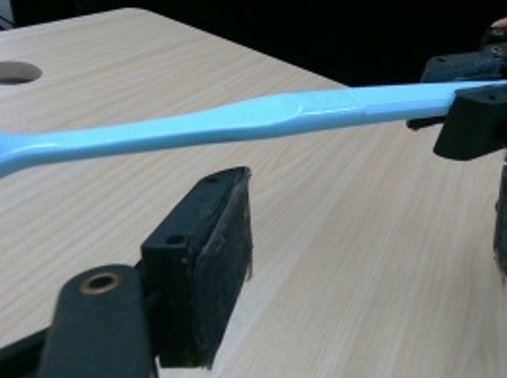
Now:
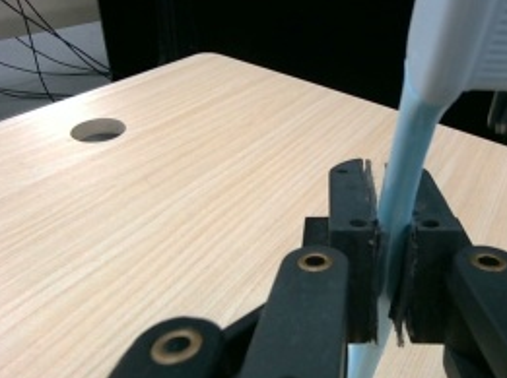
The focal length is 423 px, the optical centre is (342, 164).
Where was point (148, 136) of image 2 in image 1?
[69, 83]
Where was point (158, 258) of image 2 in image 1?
[82, 201]
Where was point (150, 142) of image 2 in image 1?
[71, 89]
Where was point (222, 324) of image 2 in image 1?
hidden
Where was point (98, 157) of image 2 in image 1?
[9, 100]
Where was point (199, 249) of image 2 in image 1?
[127, 193]
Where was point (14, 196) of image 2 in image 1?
out of view
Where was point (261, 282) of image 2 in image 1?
hidden
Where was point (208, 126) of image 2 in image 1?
[137, 79]
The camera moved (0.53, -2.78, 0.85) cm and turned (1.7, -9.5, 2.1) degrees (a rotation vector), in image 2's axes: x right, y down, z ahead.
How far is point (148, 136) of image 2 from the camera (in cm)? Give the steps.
In image 1: (69, 83)
Lens distortion: small
With the camera's turn undone = (69, 83) rotated by (-1.7, 9.5, -2.1) degrees = (158, 110)
Disparity in y = 110 - 136 = -26 px
Pixels from centre = 110 - 164 = -54 px
Depth = (focal length * move down - pixels from centre * move ahead) / disparity = (423 * (-2.78) - (-54) * 0.85) / (-26) = (-1175.94 - (-45.9)) / (-26) = -1130.04 / (-26) = 43.5 cm
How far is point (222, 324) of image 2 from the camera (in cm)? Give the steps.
In image 1: hidden, so can't triangulate
Depth: about 25.8 cm
